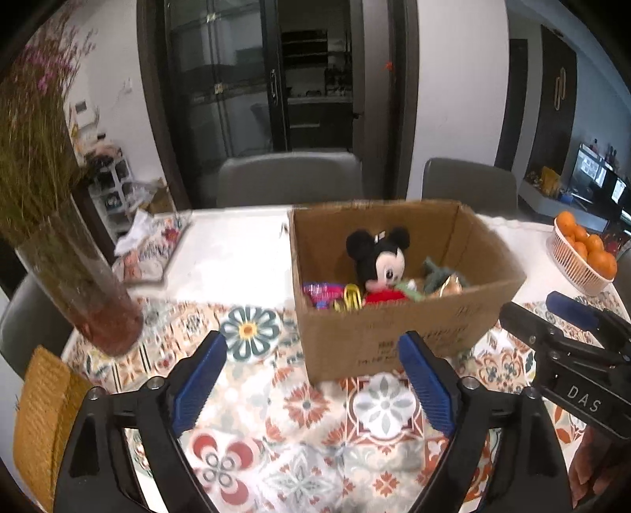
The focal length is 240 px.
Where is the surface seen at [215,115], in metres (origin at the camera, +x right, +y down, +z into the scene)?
(-0.599, -0.944, 1.199)

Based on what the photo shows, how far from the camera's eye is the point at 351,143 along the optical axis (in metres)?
2.91

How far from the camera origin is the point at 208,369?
3.62 inches

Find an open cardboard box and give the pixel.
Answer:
(394, 336)

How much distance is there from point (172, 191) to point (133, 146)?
0.47 metres

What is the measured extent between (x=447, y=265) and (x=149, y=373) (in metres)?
0.48

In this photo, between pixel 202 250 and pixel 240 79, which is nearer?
pixel 202 250

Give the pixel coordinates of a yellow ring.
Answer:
(350, 296)

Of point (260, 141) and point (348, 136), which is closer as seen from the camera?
point (260, 141)

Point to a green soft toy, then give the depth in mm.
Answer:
[438,272], 288 mm

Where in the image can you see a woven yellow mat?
(43, 425)

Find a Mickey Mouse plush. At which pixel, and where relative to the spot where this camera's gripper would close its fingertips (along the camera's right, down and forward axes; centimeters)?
(378,260), offset (7.7, -4.4, 14.5)

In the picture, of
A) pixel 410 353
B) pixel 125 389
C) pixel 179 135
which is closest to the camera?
pixel 410 353

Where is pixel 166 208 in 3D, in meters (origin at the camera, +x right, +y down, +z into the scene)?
(-1.029, -0.418, 1.447)

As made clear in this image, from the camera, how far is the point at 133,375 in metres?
0.27

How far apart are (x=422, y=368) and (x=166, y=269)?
0.50m

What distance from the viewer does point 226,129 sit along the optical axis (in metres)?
1.27

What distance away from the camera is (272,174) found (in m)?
0.57

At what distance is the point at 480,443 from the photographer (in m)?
0.04

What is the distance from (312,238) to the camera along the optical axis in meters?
0.30

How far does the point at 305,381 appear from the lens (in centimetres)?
27.8

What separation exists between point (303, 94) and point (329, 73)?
1.650ft
